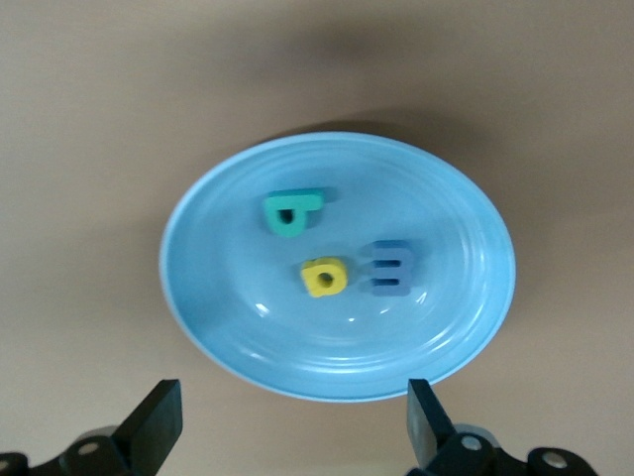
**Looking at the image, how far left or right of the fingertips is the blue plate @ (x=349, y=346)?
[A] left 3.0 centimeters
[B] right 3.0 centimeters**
B

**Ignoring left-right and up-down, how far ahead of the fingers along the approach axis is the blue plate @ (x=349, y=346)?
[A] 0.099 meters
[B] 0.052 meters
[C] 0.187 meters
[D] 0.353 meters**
A

